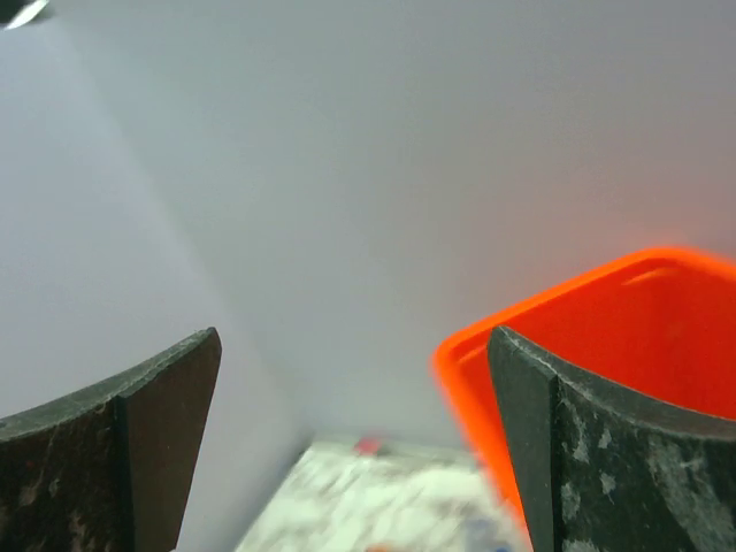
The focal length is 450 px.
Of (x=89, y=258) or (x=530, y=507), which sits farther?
(x=89, y=258)

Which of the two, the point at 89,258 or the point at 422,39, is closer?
the point at 422,39

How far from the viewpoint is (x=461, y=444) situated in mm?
789

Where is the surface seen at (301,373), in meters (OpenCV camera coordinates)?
(-0.135, 0.181, 0.872)

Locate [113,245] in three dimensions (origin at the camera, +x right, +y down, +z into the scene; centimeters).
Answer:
(-45.2, -5.9, 78.2)

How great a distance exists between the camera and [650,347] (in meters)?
0.507

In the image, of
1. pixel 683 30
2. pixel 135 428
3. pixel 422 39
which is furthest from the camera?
pixel 422 39

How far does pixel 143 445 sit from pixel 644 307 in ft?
1.701

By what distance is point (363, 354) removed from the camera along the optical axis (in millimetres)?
769

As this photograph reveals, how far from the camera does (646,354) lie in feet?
1.691

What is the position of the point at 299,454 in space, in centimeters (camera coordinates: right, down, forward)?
(-15.4, 37.5, 96.2)

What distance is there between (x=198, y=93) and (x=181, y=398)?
0.614m

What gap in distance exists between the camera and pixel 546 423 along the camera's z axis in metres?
0.100

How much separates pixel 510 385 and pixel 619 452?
56mm

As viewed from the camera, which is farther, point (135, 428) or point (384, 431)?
point (384, 431)

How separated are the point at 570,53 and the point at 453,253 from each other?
0.851 feet

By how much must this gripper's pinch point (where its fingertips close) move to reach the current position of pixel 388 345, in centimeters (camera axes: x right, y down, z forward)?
(3.3, 8.8, 58.5)

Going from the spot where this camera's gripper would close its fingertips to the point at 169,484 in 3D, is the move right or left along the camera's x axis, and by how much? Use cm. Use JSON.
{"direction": "left", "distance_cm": 4.4}

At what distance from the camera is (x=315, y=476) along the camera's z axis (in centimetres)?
89.0

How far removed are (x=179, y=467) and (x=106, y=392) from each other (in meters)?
0.036

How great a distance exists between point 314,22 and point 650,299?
18.83 inches

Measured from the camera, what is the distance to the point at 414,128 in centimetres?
52.2

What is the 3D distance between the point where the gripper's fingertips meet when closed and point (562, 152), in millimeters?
411

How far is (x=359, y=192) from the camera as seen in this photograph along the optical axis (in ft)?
1.968

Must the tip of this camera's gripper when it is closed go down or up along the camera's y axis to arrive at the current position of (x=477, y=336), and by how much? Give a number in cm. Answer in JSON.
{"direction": "down", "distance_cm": 4.1}

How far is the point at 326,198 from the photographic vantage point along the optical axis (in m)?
0.626

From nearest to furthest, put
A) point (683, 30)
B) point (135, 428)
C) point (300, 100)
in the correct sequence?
point (135, 428)
point (683, 30)
point (300, 100)
